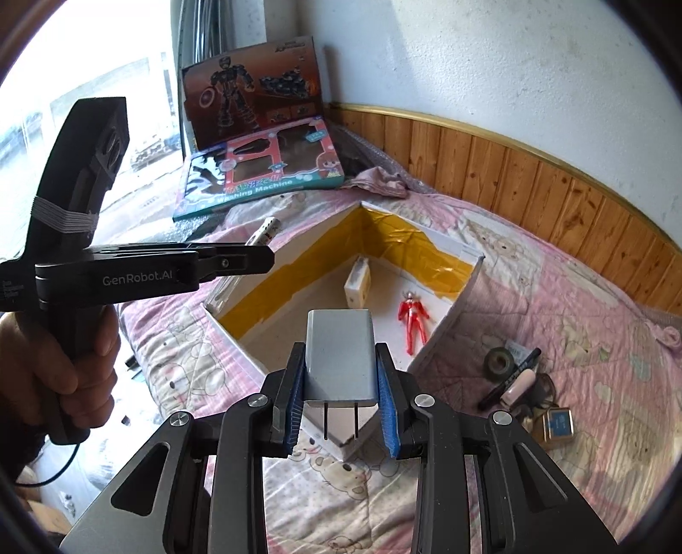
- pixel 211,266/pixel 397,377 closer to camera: Pixel 397,377.
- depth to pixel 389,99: 24.7 in.
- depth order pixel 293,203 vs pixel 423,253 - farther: Pixel 293,203.
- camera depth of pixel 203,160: 27.7 in.
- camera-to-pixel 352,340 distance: 4.3 in.
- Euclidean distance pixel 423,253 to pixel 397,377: 13.6 in.
